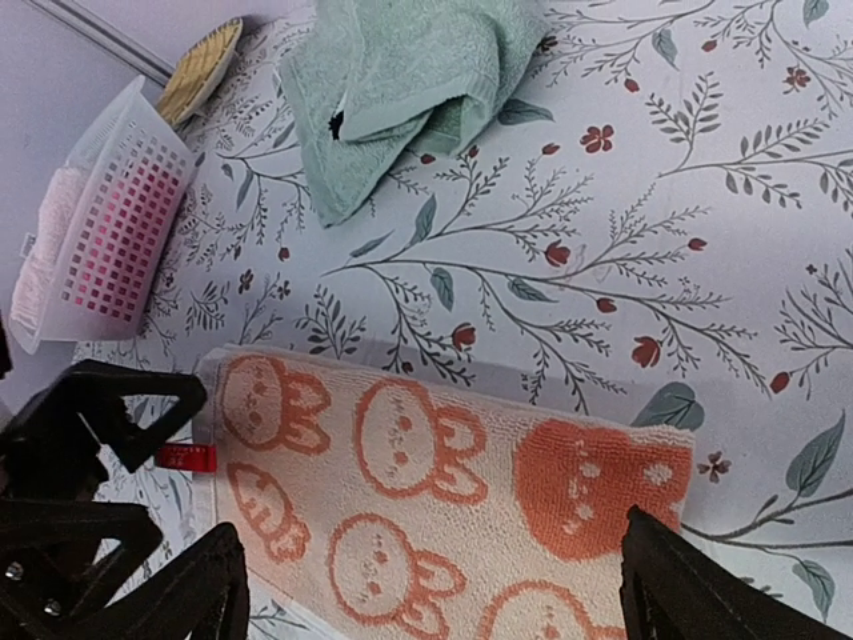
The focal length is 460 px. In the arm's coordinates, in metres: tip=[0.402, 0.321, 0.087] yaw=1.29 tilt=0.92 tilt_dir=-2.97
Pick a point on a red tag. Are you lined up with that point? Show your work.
Red tag: at (173, 456)
Spot straight below the gripper: (523, 521)
Error right in the image ≈ -0.186 m
Error up in the image ≈ 0.022 m
Image right, in the arm's axes = (cos(yaw), sin(yaw)) = (cos(1.29), sin(1.29)) = (0.277, 0.961)
Image up, in the arm's axes = (-sin(yaw), cos(yaw)) = (-0.961, 0.277)
Move = error right · image right + error up · image up = -0.186 · (0.277, 0.961) + 0.022 · (-0.961, 0.277) = (-0.073, -0.173) m
New position = tip + move = (0.402, 0.321) + (-0.073, -0.173) = (0.329, 0.148) m
Distance to move = √((-0.073)² + (-0.173)²) = 0.188 m
Lined up (within 0.02 m)? 0.188 ≥ 0.02, so no
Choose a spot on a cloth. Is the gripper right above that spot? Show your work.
Cloth: at (409, 67)
Spot straight below the gripper: (523, 521)
Error right in the image ≈ -0.031 m
Error up in the image ≈ 0.214 m
Image right, in the arm's axes = (cos(yaw), sin(yaw)) = (cos(1.29), sin(1.29)) = (0.277, 0.961)
Image up, in the arm's axes = (-sin(yaw), cos(yaw)) = (-0.961, 0.277)
Move = error right · image right + error up · image up = -0.031 · (0.277, 0.961) + 0.214 · (-0.961, 0.277) = (-0.214, 0.029) m
New position = tip + move = (0.402, 0.321) + (-0.214, 0.029) = (0.188, 0.350) m
Distance to move = √((-0.214)² + 0.029²) = 0.216 m
Lined up (within 0.02 m)? 0.216 ≥ 0.02, so no
